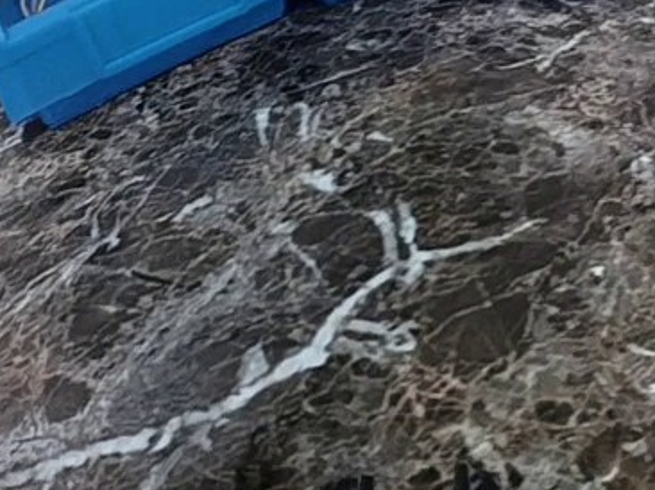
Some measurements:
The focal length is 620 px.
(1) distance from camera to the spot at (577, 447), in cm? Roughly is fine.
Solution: Approx. 15 centimetres
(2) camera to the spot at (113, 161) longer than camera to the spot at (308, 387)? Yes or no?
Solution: Yes
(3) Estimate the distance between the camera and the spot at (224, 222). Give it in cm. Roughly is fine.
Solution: Approx. 21 centimetres
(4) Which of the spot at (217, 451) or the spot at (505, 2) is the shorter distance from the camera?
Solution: The spot at (217, 451)
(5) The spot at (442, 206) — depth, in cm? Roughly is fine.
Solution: Approx. 20 centimetres
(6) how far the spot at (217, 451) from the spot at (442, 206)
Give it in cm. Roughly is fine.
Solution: Approx. 11 centimetres
